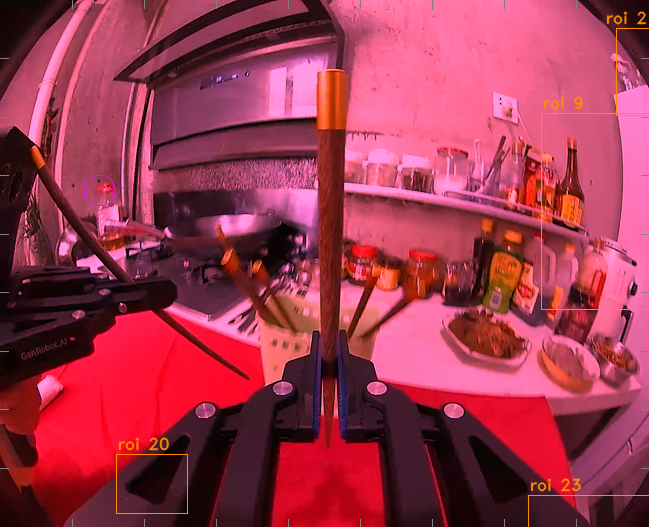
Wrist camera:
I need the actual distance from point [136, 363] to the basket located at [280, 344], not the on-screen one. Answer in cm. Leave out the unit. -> 29.5
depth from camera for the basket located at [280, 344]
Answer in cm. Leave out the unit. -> 27.6
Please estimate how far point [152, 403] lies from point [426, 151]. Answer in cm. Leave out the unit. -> 84.0
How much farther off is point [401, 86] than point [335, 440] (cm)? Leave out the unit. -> 29.6
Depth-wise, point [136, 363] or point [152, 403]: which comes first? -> point [152, 403]
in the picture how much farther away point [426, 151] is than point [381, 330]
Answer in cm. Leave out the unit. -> 9.1
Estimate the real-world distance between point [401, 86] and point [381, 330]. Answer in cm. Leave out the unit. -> 69.1
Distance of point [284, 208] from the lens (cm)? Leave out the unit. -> 80.4
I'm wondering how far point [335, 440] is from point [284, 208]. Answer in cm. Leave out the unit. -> 70.8
